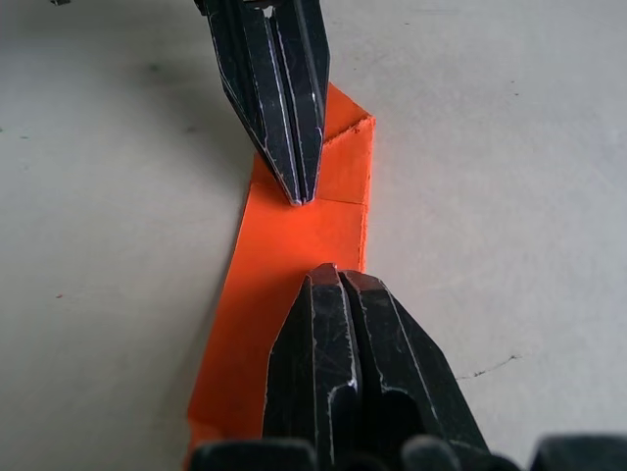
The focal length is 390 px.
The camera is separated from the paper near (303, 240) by 111mm.
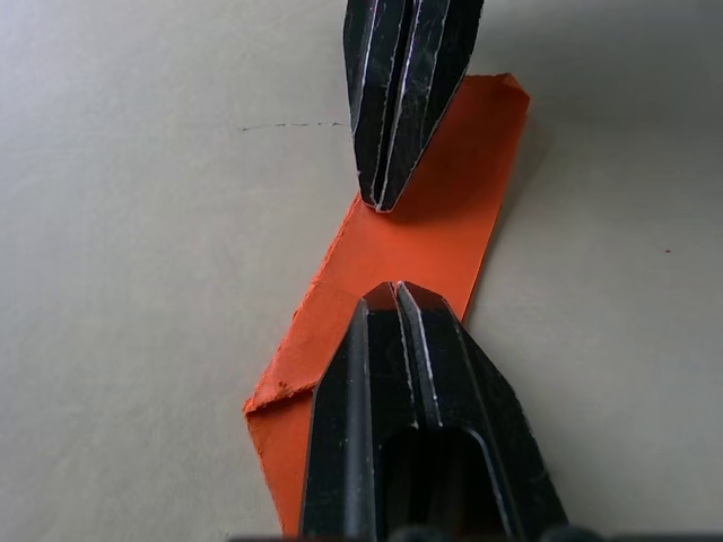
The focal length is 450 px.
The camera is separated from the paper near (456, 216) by 114mm.
